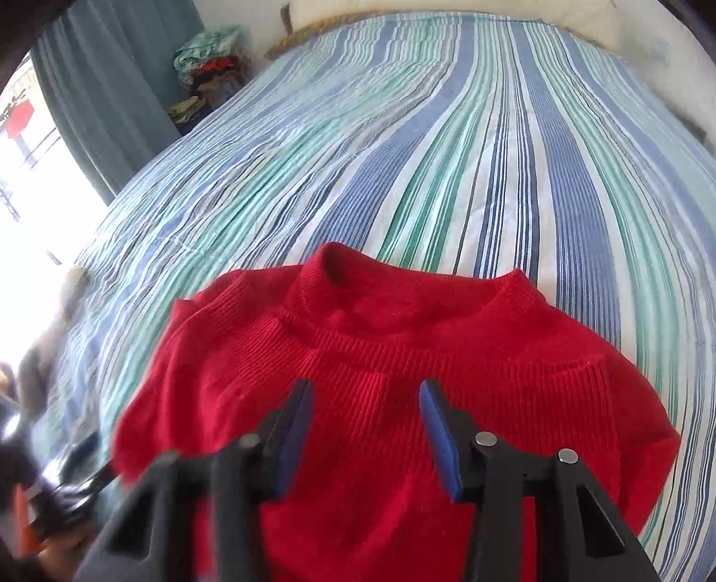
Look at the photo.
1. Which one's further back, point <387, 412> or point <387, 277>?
point <387, 277>
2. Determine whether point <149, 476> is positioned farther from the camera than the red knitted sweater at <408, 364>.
nope
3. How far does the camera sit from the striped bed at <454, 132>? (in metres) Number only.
0.301
